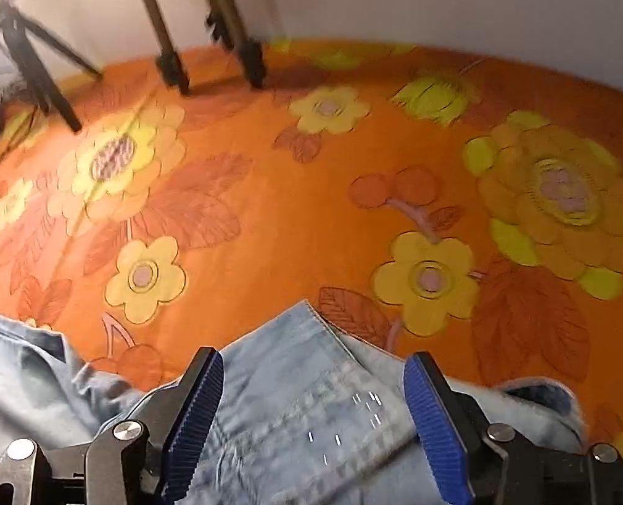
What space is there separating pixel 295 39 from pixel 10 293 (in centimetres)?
40.4

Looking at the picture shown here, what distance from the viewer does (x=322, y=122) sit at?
1.023 ft

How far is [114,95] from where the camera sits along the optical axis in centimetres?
39.5

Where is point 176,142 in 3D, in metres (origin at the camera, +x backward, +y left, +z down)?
(-0.331, 0.125, -0.103)

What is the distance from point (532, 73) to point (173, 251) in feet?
1.257

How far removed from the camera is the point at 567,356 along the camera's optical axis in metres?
0.200

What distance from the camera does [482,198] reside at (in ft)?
0.851

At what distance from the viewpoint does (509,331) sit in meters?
0.215

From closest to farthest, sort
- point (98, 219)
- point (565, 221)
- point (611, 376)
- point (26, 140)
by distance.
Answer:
point (611, 376)
point (565, 221)
point (98, 219)
point (26, 140)

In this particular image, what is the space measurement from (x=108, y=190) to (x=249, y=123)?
0.480 ft

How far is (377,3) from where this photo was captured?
320mm

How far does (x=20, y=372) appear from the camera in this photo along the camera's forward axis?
214mm

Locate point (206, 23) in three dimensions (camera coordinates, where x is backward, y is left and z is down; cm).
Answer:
(-35.9, 11.5, -25.7)

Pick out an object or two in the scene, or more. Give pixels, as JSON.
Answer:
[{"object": "pants", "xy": [308, 426]}]

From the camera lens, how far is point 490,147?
27.9 centimetres

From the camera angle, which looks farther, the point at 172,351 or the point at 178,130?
the point at 178,130

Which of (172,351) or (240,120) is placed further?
(240,120)

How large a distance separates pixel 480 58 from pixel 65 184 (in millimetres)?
454
